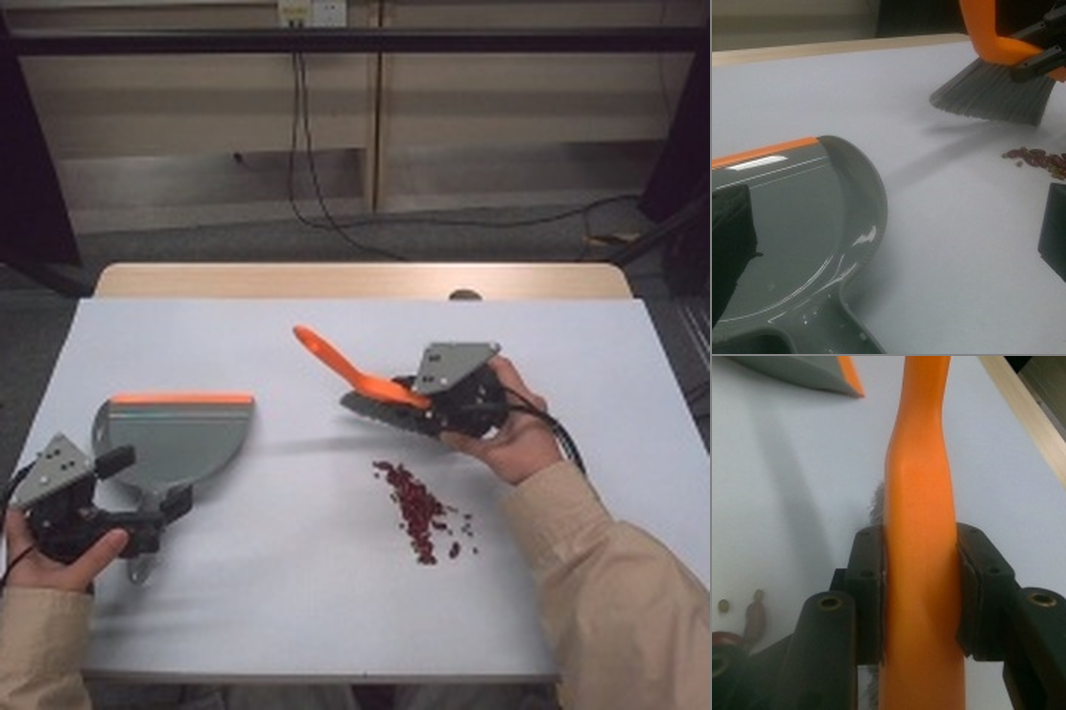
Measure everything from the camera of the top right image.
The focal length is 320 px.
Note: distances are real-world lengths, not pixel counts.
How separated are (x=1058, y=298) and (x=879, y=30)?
5.395 ft

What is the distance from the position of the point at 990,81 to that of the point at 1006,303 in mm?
219

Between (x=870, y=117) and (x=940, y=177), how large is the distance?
0.335 ft

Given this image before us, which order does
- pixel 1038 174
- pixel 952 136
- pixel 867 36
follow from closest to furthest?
1. pixel 1038 174
2. pixel 952 136
3. pixel 867 36

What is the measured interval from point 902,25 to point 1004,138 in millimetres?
1338

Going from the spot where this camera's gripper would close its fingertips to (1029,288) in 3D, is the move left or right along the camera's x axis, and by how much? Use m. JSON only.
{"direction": "right", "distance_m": 0.082}

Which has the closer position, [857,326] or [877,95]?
[857,326]

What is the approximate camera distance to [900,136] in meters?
0.302

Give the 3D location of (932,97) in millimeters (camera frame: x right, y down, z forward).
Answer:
(45, -83, 341)

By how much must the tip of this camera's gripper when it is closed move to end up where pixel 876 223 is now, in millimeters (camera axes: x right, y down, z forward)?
(-10, 23, 94)

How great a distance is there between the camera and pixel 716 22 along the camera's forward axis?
1.247 meters

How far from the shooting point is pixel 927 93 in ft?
1.273

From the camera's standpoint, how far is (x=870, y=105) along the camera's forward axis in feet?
1.111

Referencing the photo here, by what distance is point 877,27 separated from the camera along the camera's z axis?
5.362 feet

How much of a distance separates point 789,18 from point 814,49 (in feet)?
3.630

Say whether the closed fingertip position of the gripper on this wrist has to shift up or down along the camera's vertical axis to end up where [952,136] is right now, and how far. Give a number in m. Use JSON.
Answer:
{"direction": "up", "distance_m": 0.047}

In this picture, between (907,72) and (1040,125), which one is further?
(907,72)

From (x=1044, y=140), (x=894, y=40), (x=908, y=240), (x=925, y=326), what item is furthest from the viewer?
(x=894, y=40)

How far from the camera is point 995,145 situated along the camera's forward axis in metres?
0.320

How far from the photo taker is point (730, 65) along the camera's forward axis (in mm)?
354

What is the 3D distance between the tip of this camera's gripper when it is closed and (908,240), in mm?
98

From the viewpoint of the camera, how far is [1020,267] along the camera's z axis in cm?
20.6

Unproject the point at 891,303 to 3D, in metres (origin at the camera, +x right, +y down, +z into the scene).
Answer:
(0.001, 0.067, 0.170)

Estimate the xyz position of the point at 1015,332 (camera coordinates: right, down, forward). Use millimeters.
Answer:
(65, 81, 171)

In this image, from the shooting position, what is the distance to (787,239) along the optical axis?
0.186 meters

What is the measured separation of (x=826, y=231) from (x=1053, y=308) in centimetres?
13.9
